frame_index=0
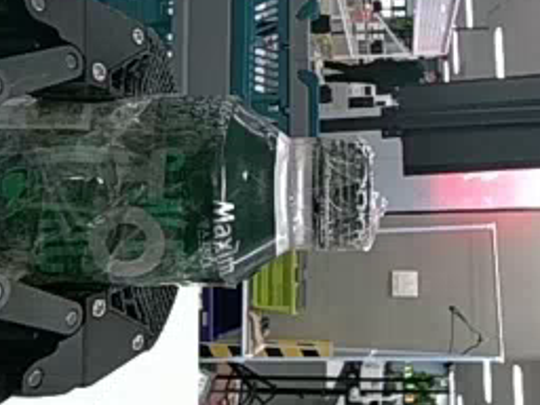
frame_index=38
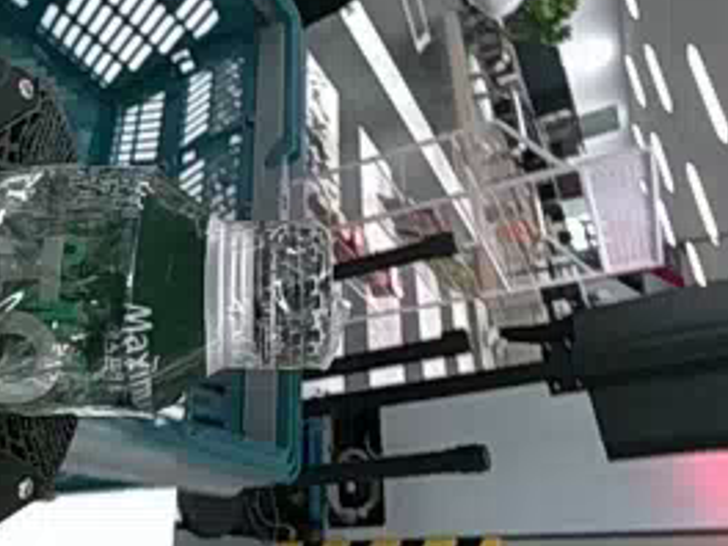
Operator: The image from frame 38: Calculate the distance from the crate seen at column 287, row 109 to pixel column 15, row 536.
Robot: I'd say 0.42 metres.
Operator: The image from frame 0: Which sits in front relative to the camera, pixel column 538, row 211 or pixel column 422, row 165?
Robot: Pixel column 422, row 165, I think.
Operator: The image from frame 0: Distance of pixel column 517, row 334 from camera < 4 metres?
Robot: yes
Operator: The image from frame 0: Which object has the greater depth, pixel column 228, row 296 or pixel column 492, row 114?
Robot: My answer is pixel column 228, row 296.
